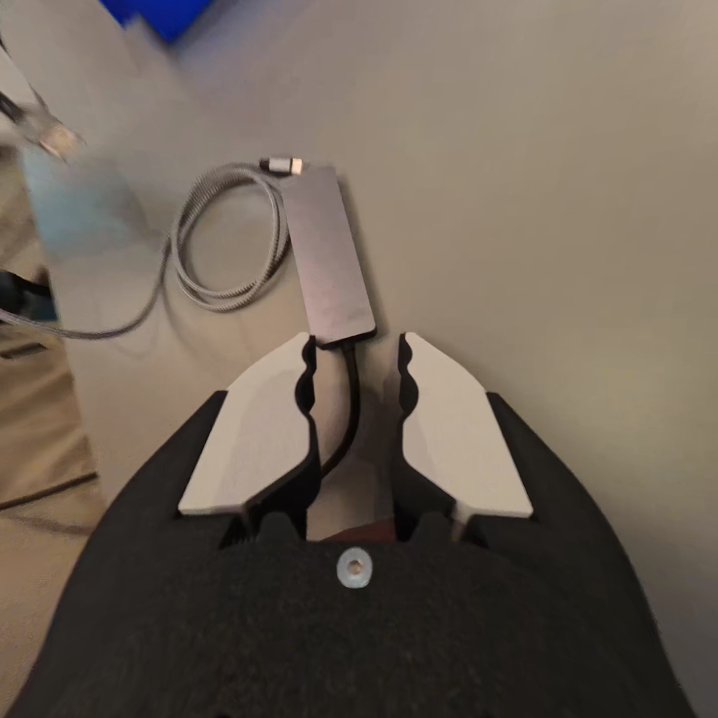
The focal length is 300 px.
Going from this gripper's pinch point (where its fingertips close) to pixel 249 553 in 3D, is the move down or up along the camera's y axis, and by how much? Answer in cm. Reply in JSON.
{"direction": "down", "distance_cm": 4.2}

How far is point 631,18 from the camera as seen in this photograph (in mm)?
137

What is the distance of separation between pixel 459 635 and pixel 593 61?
0.223 meters

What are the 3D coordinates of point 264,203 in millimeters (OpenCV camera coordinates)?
(-60, -99, 192)

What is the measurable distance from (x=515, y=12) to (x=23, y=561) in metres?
0.456

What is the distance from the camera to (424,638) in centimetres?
4.2

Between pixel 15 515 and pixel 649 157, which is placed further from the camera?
pixel 15 515

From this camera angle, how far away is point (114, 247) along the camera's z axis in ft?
0.764

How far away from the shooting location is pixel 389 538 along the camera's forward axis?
0.135 meters

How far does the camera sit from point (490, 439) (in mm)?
77

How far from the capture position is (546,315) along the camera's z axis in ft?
0.425

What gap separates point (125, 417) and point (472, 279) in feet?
0.751

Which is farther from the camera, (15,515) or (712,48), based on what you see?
(15,515)

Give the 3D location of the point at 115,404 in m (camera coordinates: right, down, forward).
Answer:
(-0.164, 0.030, 0.204)

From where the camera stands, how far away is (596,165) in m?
0.132

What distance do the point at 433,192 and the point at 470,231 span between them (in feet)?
0.098

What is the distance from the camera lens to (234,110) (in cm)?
21.5

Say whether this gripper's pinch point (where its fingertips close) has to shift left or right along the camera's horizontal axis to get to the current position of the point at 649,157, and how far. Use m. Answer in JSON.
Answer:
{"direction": "right", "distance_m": 0.122}

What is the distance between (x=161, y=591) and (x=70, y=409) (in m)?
0.358

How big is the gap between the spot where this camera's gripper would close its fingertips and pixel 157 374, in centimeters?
14.2

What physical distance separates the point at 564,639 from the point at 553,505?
0.082ft

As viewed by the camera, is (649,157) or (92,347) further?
(92,347)

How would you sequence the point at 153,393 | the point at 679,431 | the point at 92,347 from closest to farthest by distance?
1. the point at 679,431
2. the point at 153,393
3. the point at 92,347

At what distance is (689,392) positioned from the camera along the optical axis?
0.110 m

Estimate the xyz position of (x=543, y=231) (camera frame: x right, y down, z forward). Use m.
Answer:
(0.083, -0.057, 0.135)

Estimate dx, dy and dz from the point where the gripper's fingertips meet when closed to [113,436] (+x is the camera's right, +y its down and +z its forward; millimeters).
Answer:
(-162, 61, 56)

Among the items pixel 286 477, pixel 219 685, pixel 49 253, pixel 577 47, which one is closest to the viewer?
pixel 219 685
